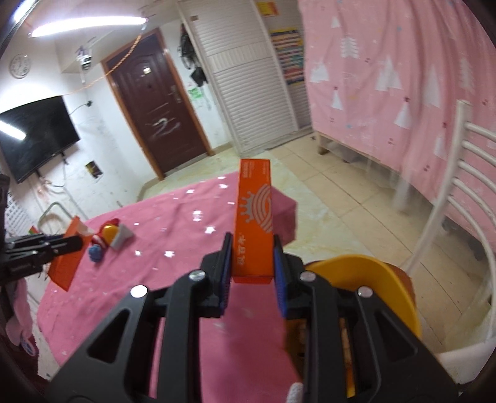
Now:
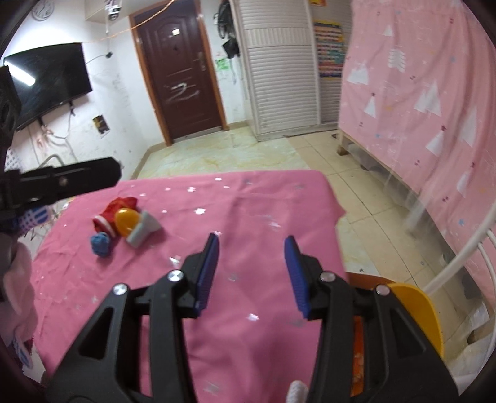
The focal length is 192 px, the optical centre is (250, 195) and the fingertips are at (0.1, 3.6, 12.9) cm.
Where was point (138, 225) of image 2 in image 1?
[117, 234]
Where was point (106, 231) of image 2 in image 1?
[99, 244]
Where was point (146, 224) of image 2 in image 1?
[122, 233]
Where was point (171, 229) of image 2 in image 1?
[140, 234]
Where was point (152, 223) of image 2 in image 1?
[127, 232]
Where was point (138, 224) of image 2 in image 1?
[117, 234]
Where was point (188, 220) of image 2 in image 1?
[150, 226]
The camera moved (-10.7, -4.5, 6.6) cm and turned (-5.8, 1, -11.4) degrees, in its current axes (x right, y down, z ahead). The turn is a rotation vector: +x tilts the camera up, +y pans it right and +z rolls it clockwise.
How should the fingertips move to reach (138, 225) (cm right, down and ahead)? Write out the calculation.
In image 1: (117, 234)
Lens distortion: large, but it mostly cancels out here
With the camera's turn undone = (117, 234) rotated by (5.8, -1, 11.4) degrees = (110, 187)
Shift in y = 187 - 225 = -38 px
Pixels from centre = 187 - 195 = -8 px
Depth = (focal length * move down - pixels from centre * move ahead) / shift = (192 * (-4.5) - (-8) * 6.6) / (-38) = (-864 - (-52.8)) / (-38) = -811.2 / (-38) = 21.3 cm
Right of the camera ≈ -14.5 cm
Down from the camera ≈ 3.8 cm
From the fingertips = (right, down, depth) - fingertips = (-14.5, 3.8, 21.3) - (0.1, 3.6, 12.9) = (-14.6, 0.2, 8.4) cm
Between the fingers? no
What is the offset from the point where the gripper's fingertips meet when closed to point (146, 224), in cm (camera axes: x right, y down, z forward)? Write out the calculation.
In image 1: (122, 233)
Lens distortion: large, but it mostly cancels out here
With the camera's turn undone = (122, 233) rotated by (5.8, -1, 11.4) degrees = (115, 187)
Shift in y = 187 - 224 = -37 px
Pixels from centre = 187 - 195 = -8 px
Depth = (focal length * move down - pixels from centre * move ahead) / shift = (192 * (-4.5) - (-8) * 6.6) / (-37) = (-864 - (-52.8)) / (-37) = -811.2 / (-37) = 21.9 cm
Right of the camera ≈ -13.5 cm
Down from the camera ≈ 3.7 cm
From the fingertips = (right, down, depth) - fingertips = (-13.5, 3.7, 21.9) - (0.1, 3.6, 12.9) = (-13.6, 0.1, 9.0) cm
Between the fingers? no
